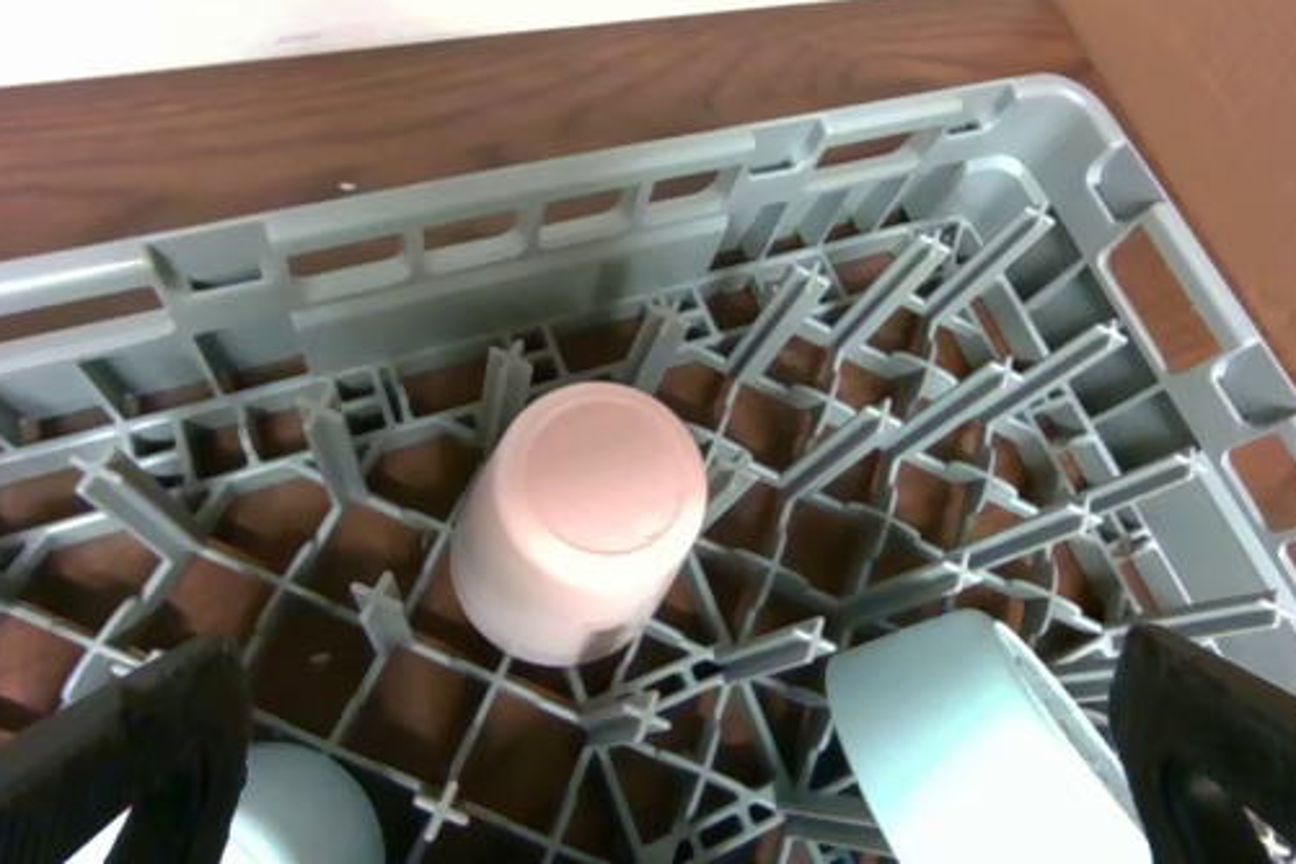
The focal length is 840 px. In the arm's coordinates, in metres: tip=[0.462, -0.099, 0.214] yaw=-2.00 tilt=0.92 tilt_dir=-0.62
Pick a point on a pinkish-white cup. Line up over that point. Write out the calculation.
Pinkish-white cup: at (583, 516)
Going straight down, the gripper lands at: (535, 775)
Error right in the picture ≈ -0.001 m
Error up in the picture ≈ 0.057 m
Picture right, in the arm's axes = (cos(yaw), sin(yaw)) = (cos(-2.00), sin(-2.00)) = (-0.416, -0.909)
Picture up, in the arm's axes = (-sin(yaw), cos(yaw)) = (0.909, -0.416)
Move = error right × picture right + error up × picture up = -0.001 × (-0.416, -0.909) + 0.057 × (0.909, -0.416) = (0.052, -0.023) m
Target = tip + move = (0.462, -0.099) + (0.052, -0.023) = (0.514, -0.122) m
Distance to move = √(0.052² + (-0.023)²) = 0.057 m
Lined up before moving (within 0.02 m)? 0.057 ≥ 0.02, so no
